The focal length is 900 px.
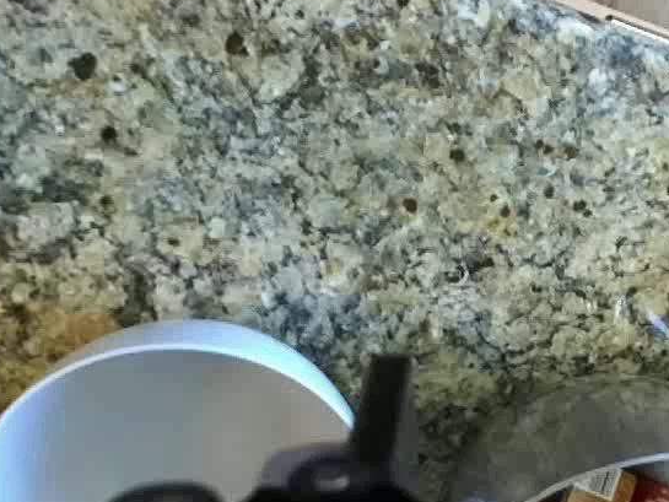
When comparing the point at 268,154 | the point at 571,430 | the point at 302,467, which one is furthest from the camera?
the point at 268,154

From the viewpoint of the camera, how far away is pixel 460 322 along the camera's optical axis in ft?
1.463

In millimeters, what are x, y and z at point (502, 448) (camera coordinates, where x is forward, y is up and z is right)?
(391, -88, 74)

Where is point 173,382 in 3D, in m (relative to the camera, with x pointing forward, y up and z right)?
(0.449, -0.063, -0.075)

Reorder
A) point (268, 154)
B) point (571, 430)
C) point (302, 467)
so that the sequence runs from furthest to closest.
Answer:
1. point (268, 154)
2. point (571, 430)
3. point (302, 467)

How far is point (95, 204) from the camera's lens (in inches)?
16.47

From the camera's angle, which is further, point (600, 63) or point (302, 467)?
point (600, 63)

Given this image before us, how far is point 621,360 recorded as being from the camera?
1.499ft

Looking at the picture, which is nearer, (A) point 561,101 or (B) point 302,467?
(B) point 302,467

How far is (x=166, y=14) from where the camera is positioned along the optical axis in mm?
387

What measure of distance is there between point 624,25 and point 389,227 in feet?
0.467

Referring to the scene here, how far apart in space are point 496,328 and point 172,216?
0.537 ft

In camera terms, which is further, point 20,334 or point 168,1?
point 20,334

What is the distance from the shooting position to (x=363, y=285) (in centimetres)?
43.7

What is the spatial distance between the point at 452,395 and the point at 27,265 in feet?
0.687

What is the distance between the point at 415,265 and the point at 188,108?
12.4 centimetres

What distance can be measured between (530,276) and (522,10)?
0.421 ft

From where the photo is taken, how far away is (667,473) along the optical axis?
43.0 centimetres

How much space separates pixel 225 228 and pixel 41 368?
0.113m

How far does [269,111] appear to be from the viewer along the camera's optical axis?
0.403 meters

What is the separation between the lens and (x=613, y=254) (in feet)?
1.421

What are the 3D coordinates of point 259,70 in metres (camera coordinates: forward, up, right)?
(0.396, 0.076, -0.030)

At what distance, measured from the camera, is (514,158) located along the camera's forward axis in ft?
1.355
